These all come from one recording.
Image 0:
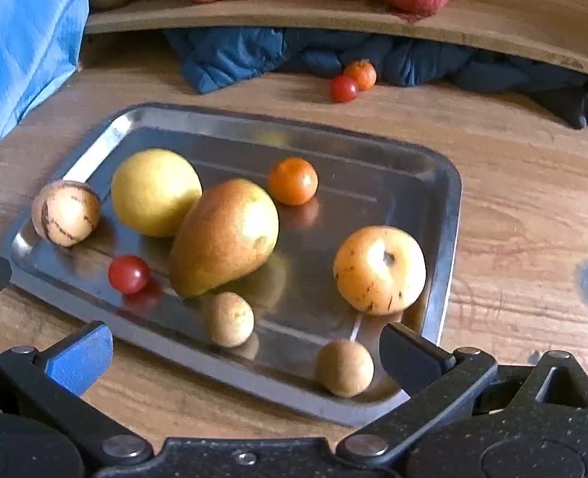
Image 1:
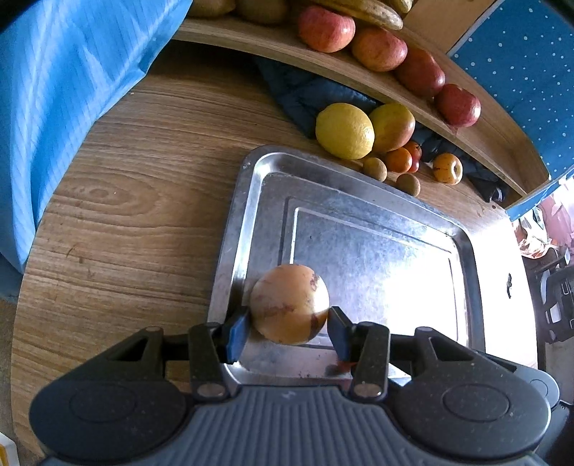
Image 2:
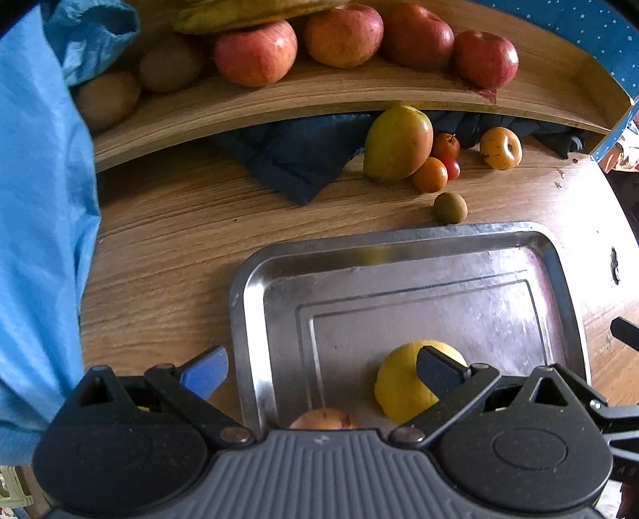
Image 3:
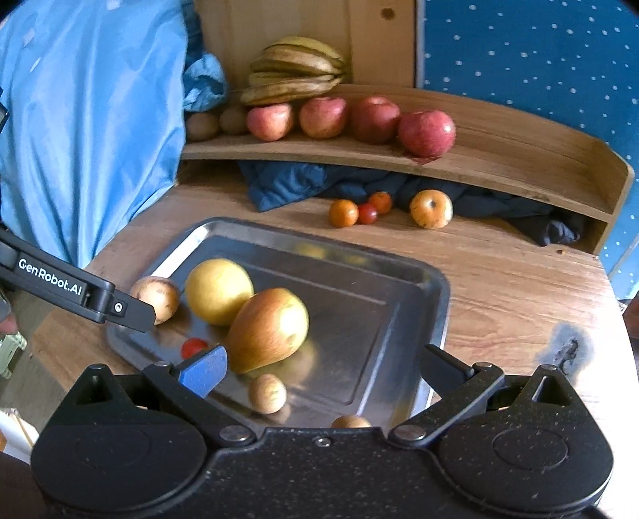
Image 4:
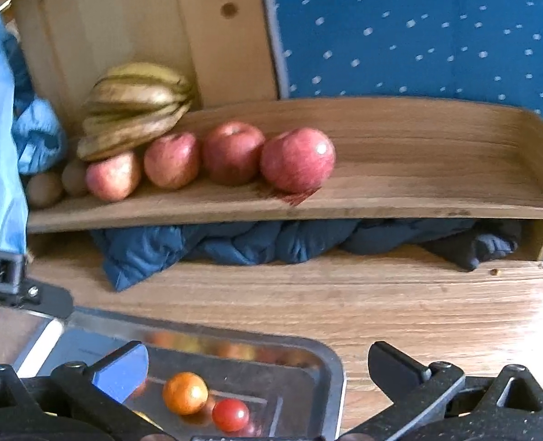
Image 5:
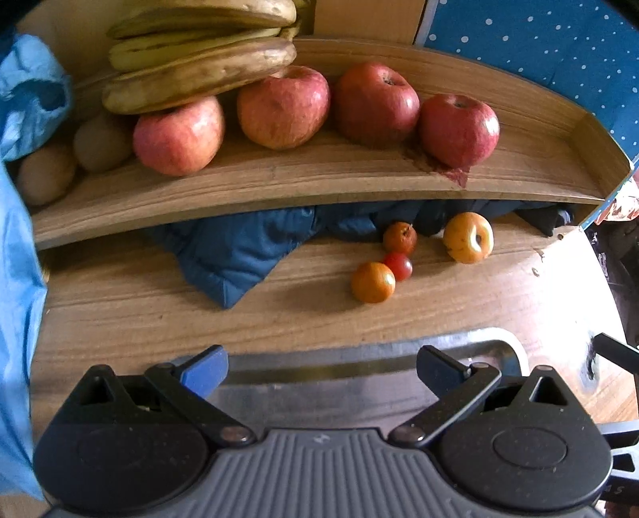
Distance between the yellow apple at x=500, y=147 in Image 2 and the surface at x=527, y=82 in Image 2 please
12.7 cm
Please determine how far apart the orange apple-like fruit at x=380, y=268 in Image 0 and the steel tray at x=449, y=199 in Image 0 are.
9.1 cm
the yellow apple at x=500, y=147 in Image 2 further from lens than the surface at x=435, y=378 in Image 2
Yes
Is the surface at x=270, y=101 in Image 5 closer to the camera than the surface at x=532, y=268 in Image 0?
Yes
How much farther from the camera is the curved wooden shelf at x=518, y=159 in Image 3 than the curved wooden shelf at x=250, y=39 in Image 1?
12.3 cm
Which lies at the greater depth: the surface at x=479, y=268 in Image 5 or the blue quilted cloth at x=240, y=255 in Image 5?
The surface at x=479, y=268 in Image 5
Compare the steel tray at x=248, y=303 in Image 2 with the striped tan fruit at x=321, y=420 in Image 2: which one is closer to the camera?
The striped tan fruit
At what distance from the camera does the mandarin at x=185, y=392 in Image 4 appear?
21.1 cm
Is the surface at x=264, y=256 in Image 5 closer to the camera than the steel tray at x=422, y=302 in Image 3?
Yes
